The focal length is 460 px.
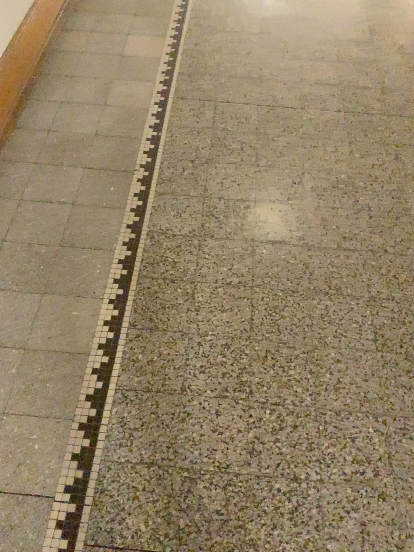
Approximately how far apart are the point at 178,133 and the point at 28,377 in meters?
1.21

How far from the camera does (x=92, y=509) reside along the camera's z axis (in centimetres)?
119

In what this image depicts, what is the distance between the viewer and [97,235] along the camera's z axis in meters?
1.69

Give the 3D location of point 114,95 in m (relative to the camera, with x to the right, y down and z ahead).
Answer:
(-0.44, -0.83, 2.16)

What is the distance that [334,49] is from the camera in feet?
8.02

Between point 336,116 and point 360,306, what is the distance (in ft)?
3.35

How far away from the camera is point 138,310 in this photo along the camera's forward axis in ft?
4.98

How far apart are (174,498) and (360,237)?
111cm

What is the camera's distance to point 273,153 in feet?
6.47

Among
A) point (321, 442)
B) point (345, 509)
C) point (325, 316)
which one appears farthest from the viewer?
point (325, 316)

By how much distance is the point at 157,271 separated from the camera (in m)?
1.61

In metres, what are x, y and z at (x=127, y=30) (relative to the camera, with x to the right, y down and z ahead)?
(-0.43, -1.30, 2.46)

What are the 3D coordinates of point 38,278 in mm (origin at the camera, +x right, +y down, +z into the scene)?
(-579, 27, 1579)

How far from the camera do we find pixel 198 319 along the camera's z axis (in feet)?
4.93

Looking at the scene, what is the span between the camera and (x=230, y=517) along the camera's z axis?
119 cm

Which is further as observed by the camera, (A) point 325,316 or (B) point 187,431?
(A) point 325,316

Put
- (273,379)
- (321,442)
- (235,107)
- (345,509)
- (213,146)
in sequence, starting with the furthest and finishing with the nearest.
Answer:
(235,107) > (213,146) > (273,379) > (321,442) > (345,509)

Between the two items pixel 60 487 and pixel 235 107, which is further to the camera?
pixel 235 107

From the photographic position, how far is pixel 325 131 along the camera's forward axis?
2.07 metres

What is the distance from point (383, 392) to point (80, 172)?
54.8 inches

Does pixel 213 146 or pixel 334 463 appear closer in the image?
pixel 334 463

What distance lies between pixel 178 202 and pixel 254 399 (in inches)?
32.3

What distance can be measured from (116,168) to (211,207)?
1.44 ft
